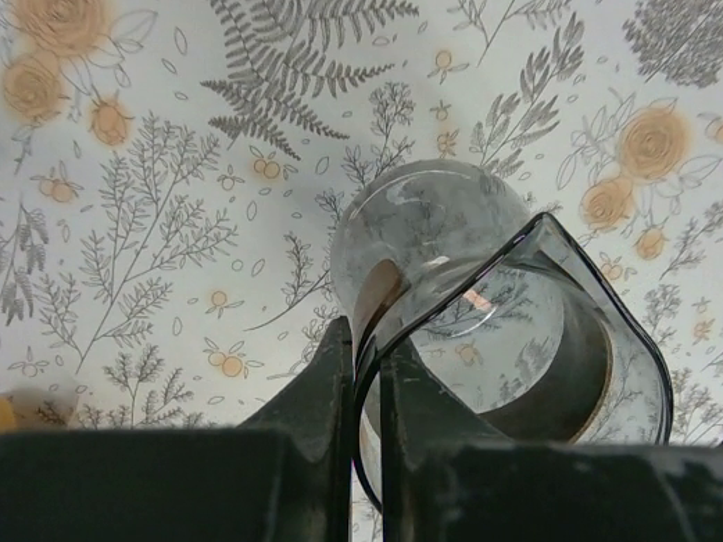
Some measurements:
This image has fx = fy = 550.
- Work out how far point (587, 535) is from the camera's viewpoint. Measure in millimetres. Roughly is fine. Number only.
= 30
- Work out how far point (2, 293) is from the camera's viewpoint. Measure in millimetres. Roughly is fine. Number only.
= 299
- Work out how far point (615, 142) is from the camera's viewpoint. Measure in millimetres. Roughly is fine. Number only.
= 294
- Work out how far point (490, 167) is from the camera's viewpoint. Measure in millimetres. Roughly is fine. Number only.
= 294
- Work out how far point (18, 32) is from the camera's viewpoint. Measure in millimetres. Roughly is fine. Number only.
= 263
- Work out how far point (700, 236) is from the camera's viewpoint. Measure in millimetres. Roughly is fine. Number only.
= 313
